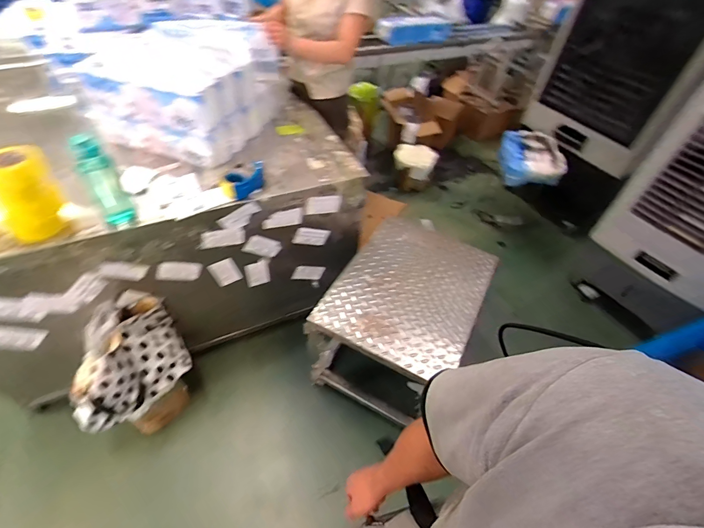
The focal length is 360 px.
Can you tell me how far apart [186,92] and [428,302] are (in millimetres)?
1068

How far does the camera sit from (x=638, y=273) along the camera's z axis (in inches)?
78.21

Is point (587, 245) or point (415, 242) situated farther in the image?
point (587, 245)

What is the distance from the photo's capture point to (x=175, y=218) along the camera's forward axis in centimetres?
108.0

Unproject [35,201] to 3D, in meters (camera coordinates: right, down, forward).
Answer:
(-0.829, -0.163, 0.940)

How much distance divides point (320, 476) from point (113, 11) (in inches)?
90.89

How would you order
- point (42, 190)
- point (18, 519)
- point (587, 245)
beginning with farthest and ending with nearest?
point (587, 245)
point (18, 519)
point (42, 190)

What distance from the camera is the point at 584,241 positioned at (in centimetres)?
219.9

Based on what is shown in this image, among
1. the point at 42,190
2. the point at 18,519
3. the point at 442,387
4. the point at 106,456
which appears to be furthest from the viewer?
the point at 106,456

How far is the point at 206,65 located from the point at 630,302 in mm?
2460

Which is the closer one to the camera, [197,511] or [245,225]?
[245,225]

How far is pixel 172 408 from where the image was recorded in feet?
4.693

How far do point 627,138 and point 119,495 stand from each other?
3.230m

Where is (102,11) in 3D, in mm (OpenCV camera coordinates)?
(-1156, -1169, 1660)

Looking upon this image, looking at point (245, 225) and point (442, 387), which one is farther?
point (245, 225)

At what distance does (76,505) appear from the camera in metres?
1.225

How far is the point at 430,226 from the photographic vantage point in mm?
2426

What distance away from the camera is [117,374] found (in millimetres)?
1163

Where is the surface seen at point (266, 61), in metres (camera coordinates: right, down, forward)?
(-0.319, -0.755, 1.336)

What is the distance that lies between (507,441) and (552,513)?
43 millimetres

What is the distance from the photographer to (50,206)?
38.01 inches

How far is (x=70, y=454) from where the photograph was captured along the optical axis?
4.244 feet

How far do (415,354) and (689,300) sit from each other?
66.31 inches
